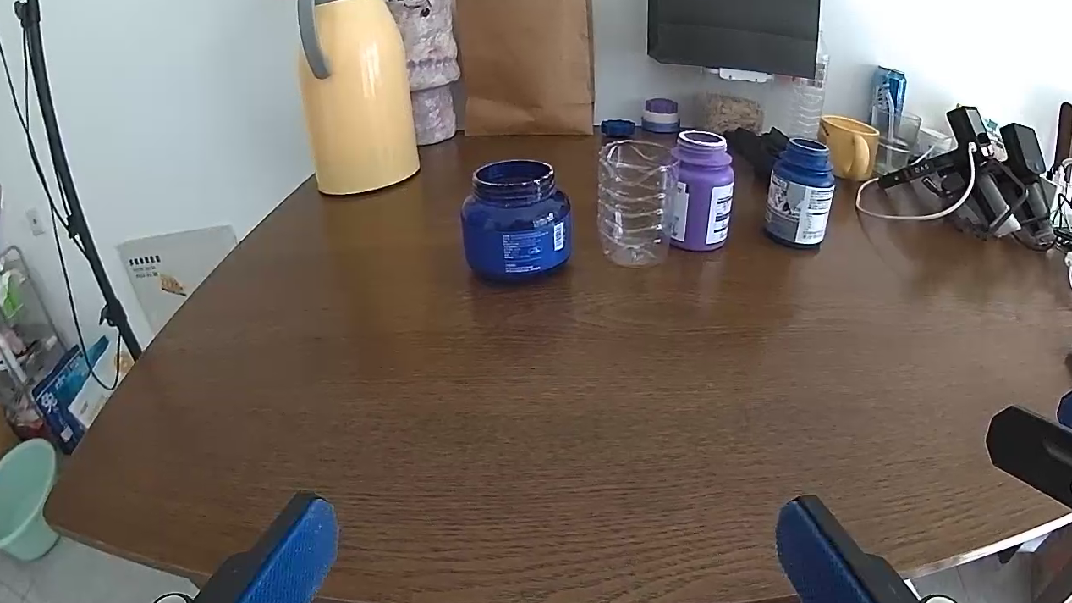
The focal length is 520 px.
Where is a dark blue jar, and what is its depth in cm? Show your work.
Location: (514, 218)
Edge pixels: (461, 219), (569, 219)
Size in pixels = 569 - 461 = 108 px
Real size ≈ 8.3 cm
Depth = focal length · real size / size in pixels = 520 · 8.3 / 108 = 40.0 cm
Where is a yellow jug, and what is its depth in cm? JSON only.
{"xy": [354, 65], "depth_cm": 50.4}
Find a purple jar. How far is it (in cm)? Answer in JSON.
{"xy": [701, 196], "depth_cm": 41.7}
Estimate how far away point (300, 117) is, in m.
0.81
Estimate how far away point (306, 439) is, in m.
0.29
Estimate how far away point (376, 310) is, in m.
0.39
